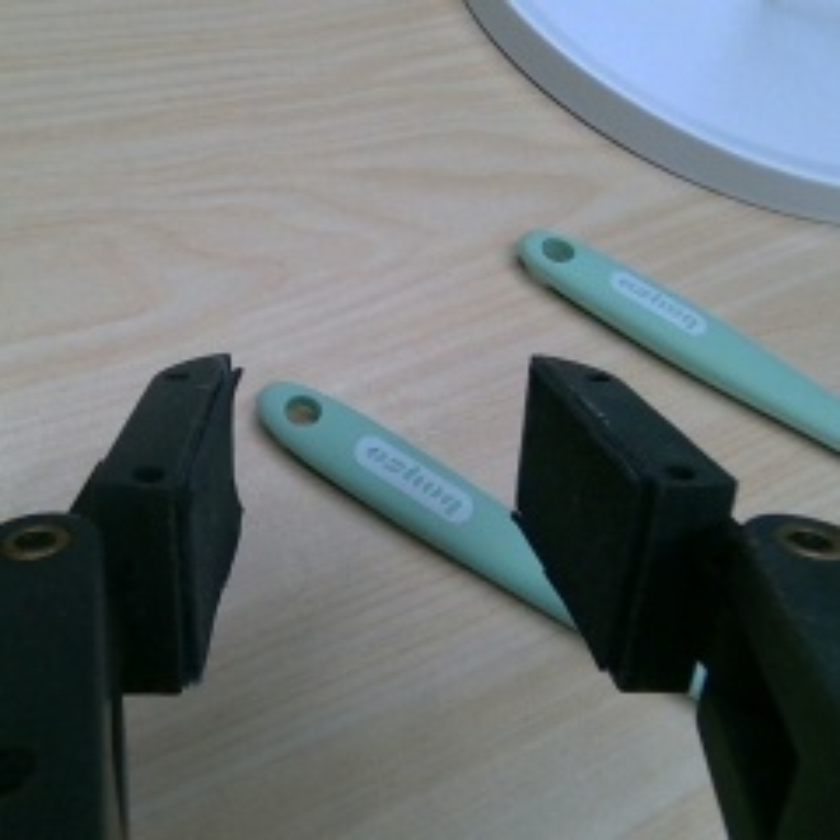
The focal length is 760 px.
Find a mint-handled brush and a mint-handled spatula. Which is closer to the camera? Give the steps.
Mint-handled brush: pixel (404, 477), depth: about 14.0 cm
Mint-handled spatula: pixel (712, 344), depth: about 17.1 cm
Comparison: 14.0 < 17.1
Closer to the camera: mint-handled brush
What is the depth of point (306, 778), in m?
0.118
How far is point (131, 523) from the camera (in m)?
0.075
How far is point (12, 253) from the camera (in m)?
0.159
